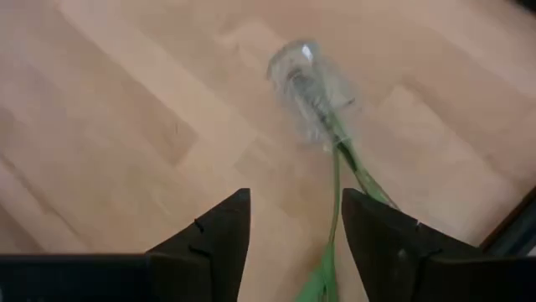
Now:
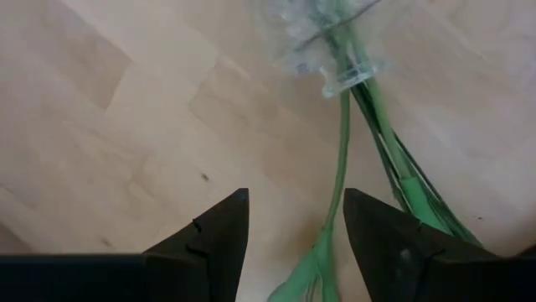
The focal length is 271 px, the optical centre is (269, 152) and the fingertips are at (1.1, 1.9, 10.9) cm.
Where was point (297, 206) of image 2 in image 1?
[307, 233]
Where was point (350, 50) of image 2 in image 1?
[336, 130]
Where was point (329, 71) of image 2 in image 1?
[326, 137]
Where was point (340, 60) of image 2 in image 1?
[331, 135]
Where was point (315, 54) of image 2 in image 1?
[319, 128]
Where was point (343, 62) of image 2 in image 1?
[333, 136]
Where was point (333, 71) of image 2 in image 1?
[328, 138]
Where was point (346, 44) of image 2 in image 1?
[333, 127]
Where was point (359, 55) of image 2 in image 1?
[342, 132]
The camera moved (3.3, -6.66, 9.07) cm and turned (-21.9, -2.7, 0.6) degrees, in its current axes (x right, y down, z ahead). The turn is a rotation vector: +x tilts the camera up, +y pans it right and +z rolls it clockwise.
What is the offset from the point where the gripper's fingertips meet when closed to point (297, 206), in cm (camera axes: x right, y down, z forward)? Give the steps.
Match in image 1: (307, 233)
Lens distortion: small
Corrected for the turn = (307, 233) rotated by (21.9, 2.7, -0.6) degrees = (319, 127)
Parallax in y = 127 - 206 = -79 px
Pixels from centre = 127 - 152 = -25 px
Depth = (focal length × move down - pixels from centre × move ahead) / parallax = (271 × (-6.66) - (-25) × 9.07) / (-79) = (-1804.86 - (-226.75)) / (-79) = -1578.11 / (-79) = 20.0 cm
Right of the camera = (x - centre x) × depth / focal length = (297 - 269) × 20.0 / 271 = 2.1 cm
Down from the camera = (y - centre y) × depth / focal length = (206 - 152) × 20.0 / 271 = 4.0 cm
From the fingertips = (right, down, depth) - fingertips = (2.1, 4.0, 20.0) - (1.1, 1.9, 10.9) = (1.0, 2.1, 9.1) cm
Between the fingers? no
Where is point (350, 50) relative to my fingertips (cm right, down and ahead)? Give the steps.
Match in image 1: (336, 130)
Lens distortion: small
Corrected for the turn = (336, 130) rotated by (21.9, 2.7, -0.6) degrees = (358, 15)
Parallax in y = 15 - 50 = -35 px
Pixels from centre = 15 - 152 = -137 px
Depth = (focal length × move down - pixels from centre × move ahead) / parallax = (271 × (-6.66) - (-137) × 9.07) / (-35) = (-1804.86 - (-1242.59)) / (-35) = -562.27 / (-35) = 16.1 cm
Right of the camera = (x - centre x) × depth / focal length = (350 - 269) × 16.1 / 271 = 4.8 cm
Down from the camera = (y - centre y) × depth / focal length = (50 - 152) × 16.1 / 271 = -6.1 cm
From the fingertips = (right, down, depth) - fingertips = (4.8, -6.1, 16.1) - (1.1, 1.9, 10.9) = (3.7, -8.0, 5.2) cm
Between the fingers? no
